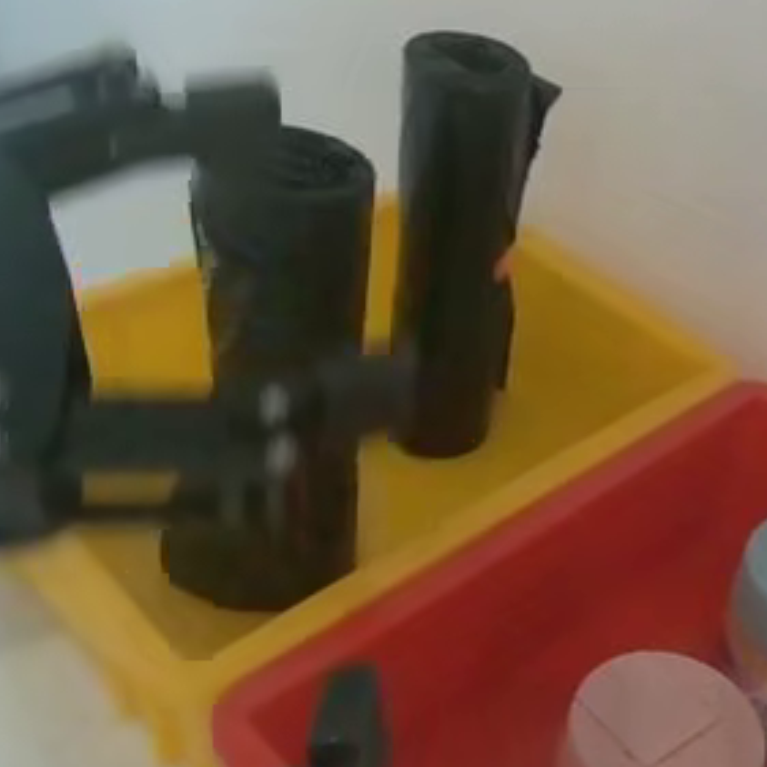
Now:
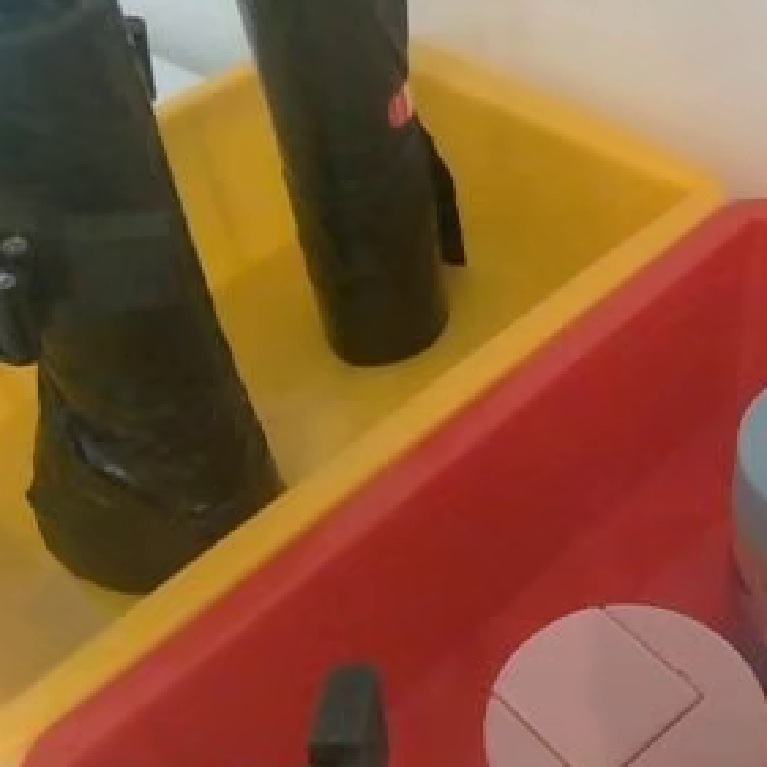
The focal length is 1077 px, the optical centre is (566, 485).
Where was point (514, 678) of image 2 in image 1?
[590, 689]
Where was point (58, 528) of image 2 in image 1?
[179, 547]
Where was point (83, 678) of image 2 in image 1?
[258, 652]
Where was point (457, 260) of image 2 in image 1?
[500, 386]
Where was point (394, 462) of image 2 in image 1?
[488, 532]
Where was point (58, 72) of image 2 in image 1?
[333, 223]
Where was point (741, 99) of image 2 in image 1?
[750, 305]
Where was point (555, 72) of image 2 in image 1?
[603, 255]
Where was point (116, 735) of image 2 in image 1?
[282, 696]
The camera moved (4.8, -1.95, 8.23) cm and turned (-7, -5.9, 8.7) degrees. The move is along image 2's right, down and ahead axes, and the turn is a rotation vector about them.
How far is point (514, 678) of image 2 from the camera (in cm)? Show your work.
Same point in image 1: (590, 689)
Lens distortion: small
With the camera's turn undone = (590, 689) rotated by (7, 5.9, -8.7) degrees = (721, 542)
Disparity in x = 721 - 514 = 207 px
Pixels from centre = 721 - 566 = 155 px
Depth = (focal length × move right - pixels from centre × move ahead) / disparity = (1077 × 4.8 - 155 × 8.23) / 207 = (5169.6 - 1275.65) / 207 = 3893.95 / 207 = 18.8 cm
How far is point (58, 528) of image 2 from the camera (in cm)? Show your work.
Same point in image 1: (179, 547)
Lens distortion: small
With the camera's turn undone = (179, 547) rotated by (7, 5.9, -8.7) degrees = (304, 464)
Disparity in x = 304 - 58 = 246 px
Pixels from centre = 304 - 566 = -262 px
Depth = (focal length × move right - pixels from centre × move ahead) / disparity = (1077 × 4.8 - (-262) × 8.23) / 246 = (5169.6 - (-2156.26)) / 246 = 7325.86 / 246 = 29.8 cm
